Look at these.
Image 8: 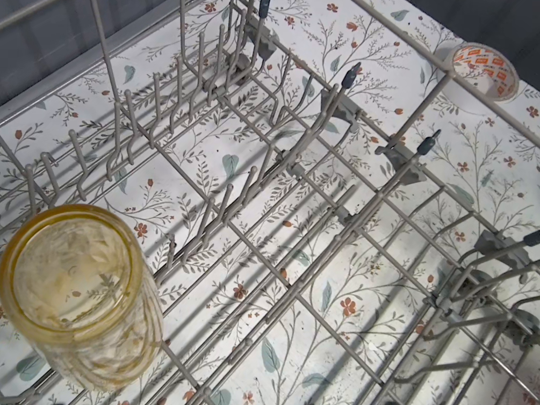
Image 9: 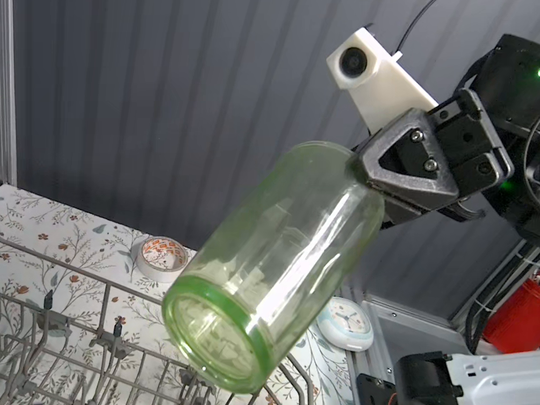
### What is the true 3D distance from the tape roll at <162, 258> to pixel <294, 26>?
Approximately 17.0 inches

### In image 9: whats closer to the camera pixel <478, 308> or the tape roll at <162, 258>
The tape roll at <162, 258>

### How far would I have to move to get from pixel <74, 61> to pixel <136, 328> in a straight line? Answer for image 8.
Approximately 15.4 inches

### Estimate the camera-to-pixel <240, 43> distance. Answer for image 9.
Approximately 22.9 inches

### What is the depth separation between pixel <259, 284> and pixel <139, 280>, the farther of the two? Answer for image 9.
Approximately 16.7 inches

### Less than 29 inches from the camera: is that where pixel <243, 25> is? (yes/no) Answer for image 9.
Yes

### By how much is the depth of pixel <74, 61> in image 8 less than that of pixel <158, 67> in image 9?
6.6 inches

